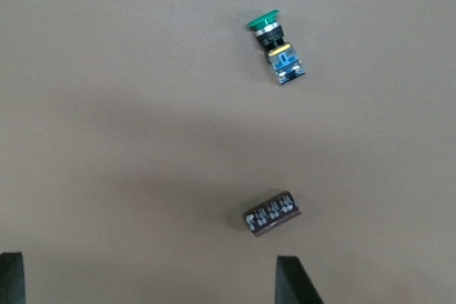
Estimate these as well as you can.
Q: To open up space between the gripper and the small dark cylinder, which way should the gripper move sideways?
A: left
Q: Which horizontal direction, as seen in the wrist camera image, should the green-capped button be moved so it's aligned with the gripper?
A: left
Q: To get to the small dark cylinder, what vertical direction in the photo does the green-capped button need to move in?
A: down
